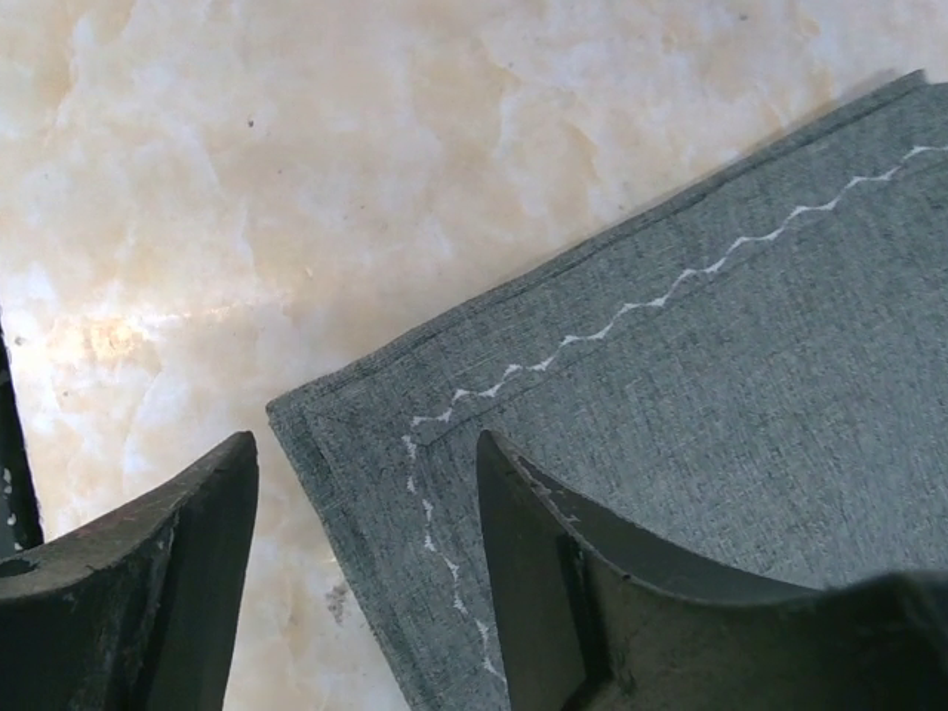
[INFO] the grey weave forward separation from the fingertips along the gripper's axis: 0.05 metres
